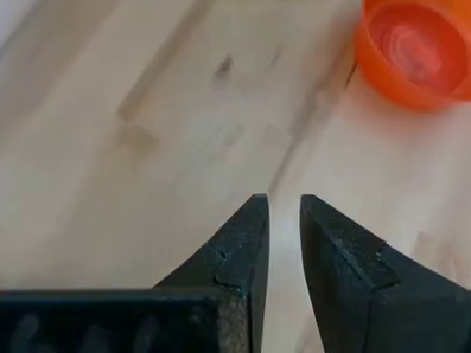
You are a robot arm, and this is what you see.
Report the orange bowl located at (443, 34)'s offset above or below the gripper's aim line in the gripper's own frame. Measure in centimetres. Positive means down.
-3.3

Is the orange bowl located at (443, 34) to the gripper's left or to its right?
right

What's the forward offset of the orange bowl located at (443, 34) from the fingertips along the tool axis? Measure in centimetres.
21.4

